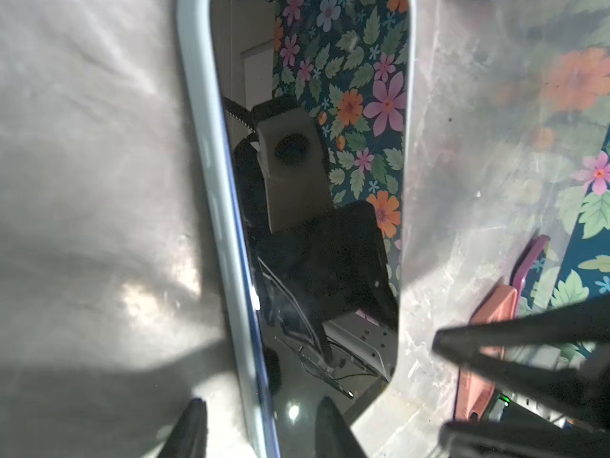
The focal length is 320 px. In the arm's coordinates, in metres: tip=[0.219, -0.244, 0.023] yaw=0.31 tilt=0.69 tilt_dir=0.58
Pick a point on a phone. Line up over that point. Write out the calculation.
Phone: pixel (296, 21)
Going straight down, the gripper lands at: (261, 419)
Gap right in the picture ≈ 0.021 m
Gap up in the picture ≈ 0.101 m
Picture right, in the arm's axes = (cos(yaw), sin(yaw)) = (cos(0.31), sin(0.31)) = (0.952, 0.305)
Picture up, in the arm's axes = (-sin(yaw), cos(yaw)) = (-0.305, 0.952)
Move = gap right × picture right + gap up × picture up = 0.021 × (0.952, 0.305) + 0.101 × (-0.305, 0.952) = (-0.011, 0.103) m
New position = tip + move = (0.219, -0.244) + (-0.011, 0.103) = (0.208, -0.141) m
Length of the move = √((-0.011)² + 0.103²) = 0.104 m
Lined up before moving (within 0.02 m)? 0.104 ≥ 0.02, so no
